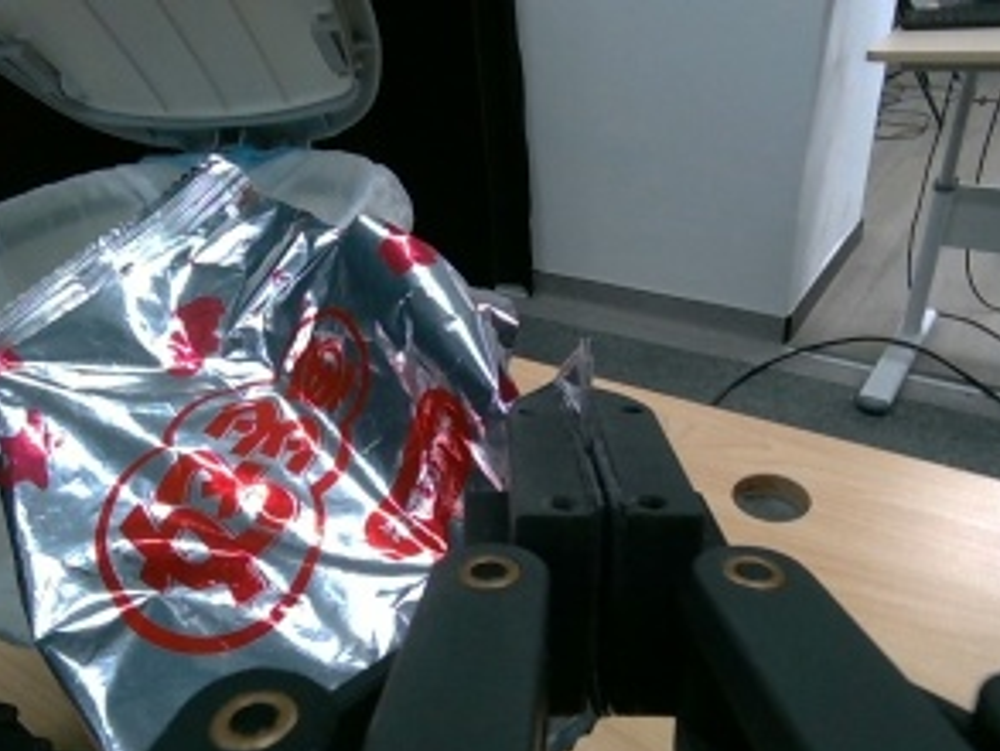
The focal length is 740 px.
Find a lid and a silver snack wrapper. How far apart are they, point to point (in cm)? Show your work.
Lid: at (192, 76), depth ≈ 34.9 cm
Silver snack wrapper: at (226, 404), depth ≈ 12.8 cm
Gap in the image plane ≈ 18.7 cm
Depth gap = 34.9 - 12.8 = 22.1 cm
Straight-line distance = √(gap in the image plane² + depth gap²) = √(18.7² + 22.1²) = 28.9 cm
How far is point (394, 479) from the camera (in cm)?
12.2
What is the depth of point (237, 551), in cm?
10.7
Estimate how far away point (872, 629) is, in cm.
39.3
